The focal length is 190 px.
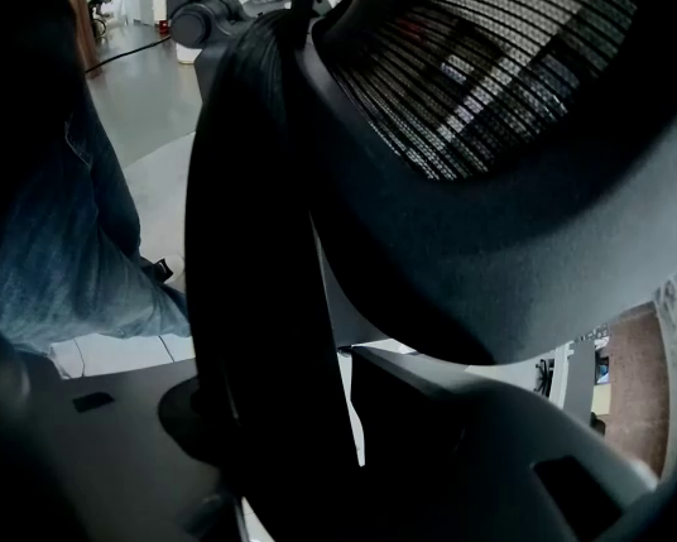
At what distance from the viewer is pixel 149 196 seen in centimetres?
73.5

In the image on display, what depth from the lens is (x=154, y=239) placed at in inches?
29.63

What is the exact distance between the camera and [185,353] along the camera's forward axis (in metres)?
0.727

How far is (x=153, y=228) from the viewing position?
75.3 cm

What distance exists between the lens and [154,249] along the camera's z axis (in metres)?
0.749
